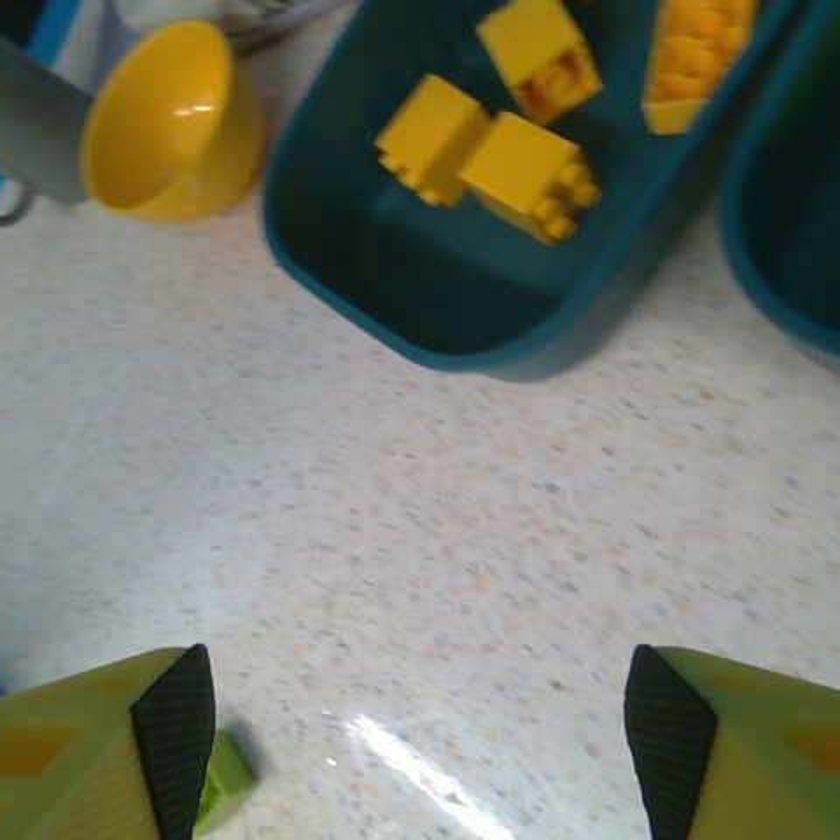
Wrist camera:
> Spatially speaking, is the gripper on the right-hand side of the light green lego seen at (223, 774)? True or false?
True.
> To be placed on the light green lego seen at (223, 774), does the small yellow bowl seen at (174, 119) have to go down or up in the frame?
Down.
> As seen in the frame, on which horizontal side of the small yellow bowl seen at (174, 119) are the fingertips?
Right.
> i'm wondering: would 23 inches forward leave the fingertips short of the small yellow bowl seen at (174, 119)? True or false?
False.
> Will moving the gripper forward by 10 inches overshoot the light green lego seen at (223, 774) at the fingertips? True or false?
True.
